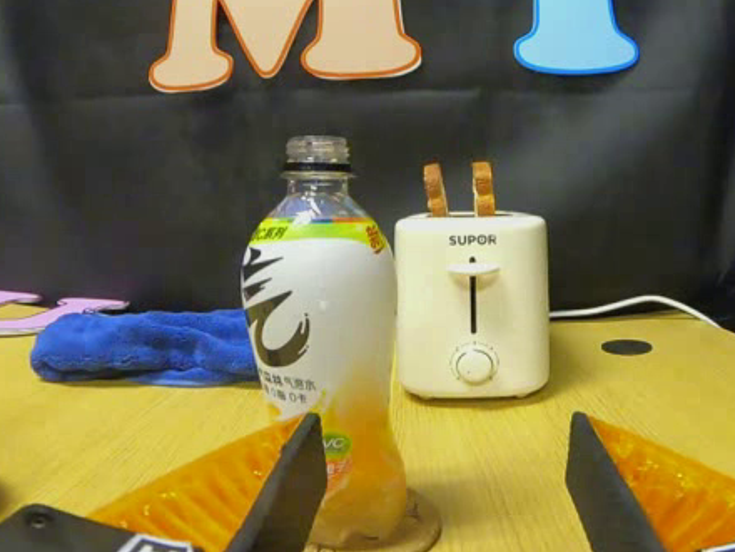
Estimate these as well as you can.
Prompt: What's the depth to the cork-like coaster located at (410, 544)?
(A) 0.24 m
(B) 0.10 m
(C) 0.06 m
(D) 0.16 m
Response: (A) 0.24 m

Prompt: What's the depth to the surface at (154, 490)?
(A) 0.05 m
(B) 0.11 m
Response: (B) 0.11 m

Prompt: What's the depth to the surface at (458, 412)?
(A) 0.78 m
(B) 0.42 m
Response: (B) 0.42 m

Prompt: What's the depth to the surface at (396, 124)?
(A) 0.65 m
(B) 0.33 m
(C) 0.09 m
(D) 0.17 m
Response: (A) 0.65 m

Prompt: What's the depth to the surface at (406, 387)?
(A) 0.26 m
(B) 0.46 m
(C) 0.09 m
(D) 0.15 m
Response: (B) 0.46 m

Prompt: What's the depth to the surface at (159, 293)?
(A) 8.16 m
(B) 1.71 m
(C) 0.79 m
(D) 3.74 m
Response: (C) 0.79 m

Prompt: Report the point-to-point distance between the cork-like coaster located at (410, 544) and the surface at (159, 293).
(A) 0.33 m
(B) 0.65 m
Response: (B) 0.65 m

